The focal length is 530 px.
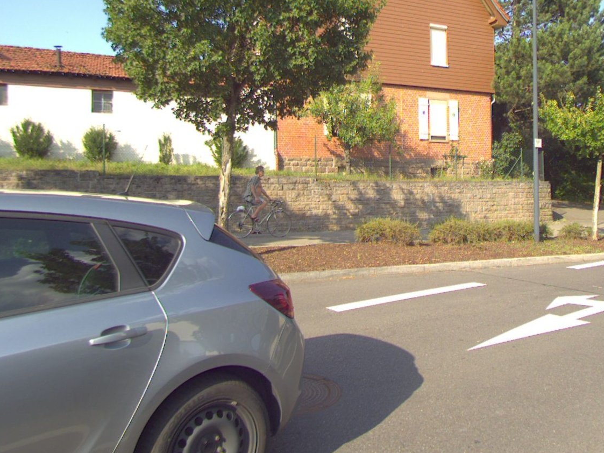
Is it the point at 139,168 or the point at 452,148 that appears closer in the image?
the point at 139,168

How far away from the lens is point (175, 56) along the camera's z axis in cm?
866

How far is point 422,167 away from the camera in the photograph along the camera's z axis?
71.6ft

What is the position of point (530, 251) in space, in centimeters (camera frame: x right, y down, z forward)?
(484, 52, 1100)

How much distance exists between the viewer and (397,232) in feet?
38.2

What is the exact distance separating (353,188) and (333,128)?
8.14 feet

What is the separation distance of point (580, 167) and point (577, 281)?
28.1m

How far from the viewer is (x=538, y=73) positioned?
2057cm

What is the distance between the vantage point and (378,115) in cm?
1781

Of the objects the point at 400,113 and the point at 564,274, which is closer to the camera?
the point at 564,274

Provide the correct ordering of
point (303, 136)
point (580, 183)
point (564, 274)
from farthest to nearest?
point (580, 183) > point (303, 136) > point (564, 274)

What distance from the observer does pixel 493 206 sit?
19.5 meters

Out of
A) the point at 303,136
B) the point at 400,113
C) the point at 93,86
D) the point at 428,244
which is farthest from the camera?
the point at 400,113

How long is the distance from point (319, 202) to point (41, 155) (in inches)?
340

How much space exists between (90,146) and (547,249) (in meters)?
13.9

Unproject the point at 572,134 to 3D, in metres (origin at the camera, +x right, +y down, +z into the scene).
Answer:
(6.90, -2.24, 12.99)

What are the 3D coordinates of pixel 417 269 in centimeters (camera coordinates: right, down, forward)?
(207, 74, 946)

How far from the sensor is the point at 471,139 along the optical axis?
22.7m

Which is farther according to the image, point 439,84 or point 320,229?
point 439,84

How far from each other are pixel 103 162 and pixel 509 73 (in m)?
16.9

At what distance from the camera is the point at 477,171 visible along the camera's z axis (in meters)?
22.8

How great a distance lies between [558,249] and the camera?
11.2 m

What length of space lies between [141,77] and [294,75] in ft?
8.49
